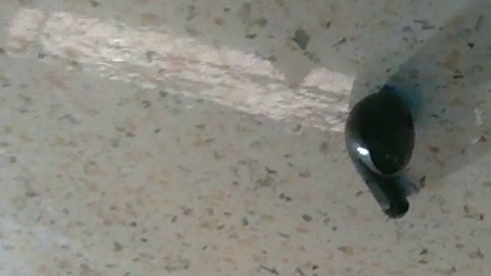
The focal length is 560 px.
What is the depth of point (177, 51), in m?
0.11
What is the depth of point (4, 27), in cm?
11.7
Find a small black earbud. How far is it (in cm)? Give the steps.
Pixel: (379, 123)
Edges: (347, 152), (412, 152)
Apparent size = 412 - 347 = 65 px
Actual size ≈ 1.2 cm
Distance = focal length · actual size / apparent size = 560 · 1.2 / 65 = 10.3 cm
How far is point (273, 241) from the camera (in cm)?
14.0
